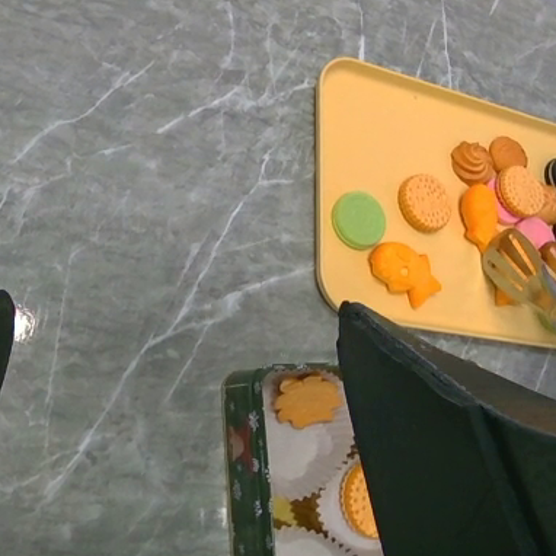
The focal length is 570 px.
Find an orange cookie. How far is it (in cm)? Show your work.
Location: (422, 200)
Edge pixels: (413, 175), (435, 231)
Size in pixels = √((435 − 413)² + (231 − 175)²) = 60 px
Actual size ≈ 4.8 cm
Distance from the camera = focal length × actual size / size in pixels = 570 × 4.8 / 60 = 45.6 cm
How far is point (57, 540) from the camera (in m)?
0.316
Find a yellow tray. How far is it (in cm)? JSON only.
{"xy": [390, 127], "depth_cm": 48.6}
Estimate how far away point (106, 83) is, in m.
0.404
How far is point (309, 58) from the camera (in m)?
0.477
